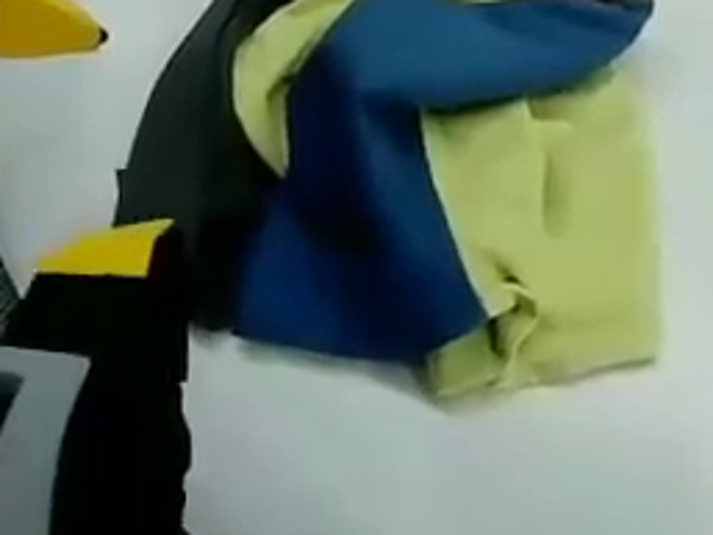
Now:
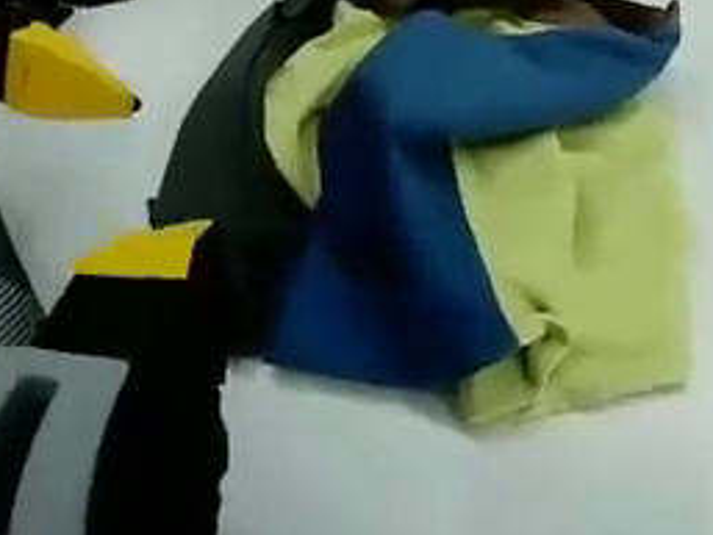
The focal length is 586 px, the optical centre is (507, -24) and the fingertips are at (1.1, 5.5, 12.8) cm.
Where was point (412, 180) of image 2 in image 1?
[381, 149]
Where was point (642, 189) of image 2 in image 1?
[611, 159]
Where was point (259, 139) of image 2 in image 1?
[228, 107]
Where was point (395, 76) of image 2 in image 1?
[364, 43]
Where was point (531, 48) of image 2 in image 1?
[501, 16]
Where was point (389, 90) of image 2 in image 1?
[358, 57]
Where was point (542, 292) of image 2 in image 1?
[510, 262]
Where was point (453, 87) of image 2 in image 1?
[423, 54]
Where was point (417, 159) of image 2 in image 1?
[386, 127]
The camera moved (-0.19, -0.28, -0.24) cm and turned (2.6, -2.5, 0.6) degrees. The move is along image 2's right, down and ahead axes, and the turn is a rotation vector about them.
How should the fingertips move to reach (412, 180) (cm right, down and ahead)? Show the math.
In image 1: (381, 149)
Lens distortion: small
Corrected for the turn = (381, 149) rotated by (-2.6, 2.5, -0.6) degrees = (408, 178)
Disparity in x = 408 - 412 = -4 px, too small to triangulate
Estimated depth ≈ 17.2 cm
Right of the camera ≈ -2.9 cm
Down from the camera ≈ 6.3 cm
From the fingertips = (right, down, depth) - fingertips = (-2.9, 6.3, 17.2) - (1.1, 5.5, 12.8) = (-4.0, 0.8, 4.4) cm
Between the fingers? no
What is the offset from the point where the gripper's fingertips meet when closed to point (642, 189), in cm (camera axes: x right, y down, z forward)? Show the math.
In image 1: (611, 159)
Lens distortion: too large to triangulate
Estimated depth ≈ 21.0 cm
Right of the camera ≈ 5.2 cm
Down from the camera ≈ 8.2 cm
From the fingertips = (right, down, depth) - fingertips = (5.2, 8.2, 21.0) - (1.1, 5.5, 12.8) = (4.1, 2.7, 8.2) cm
Between the fingers? no
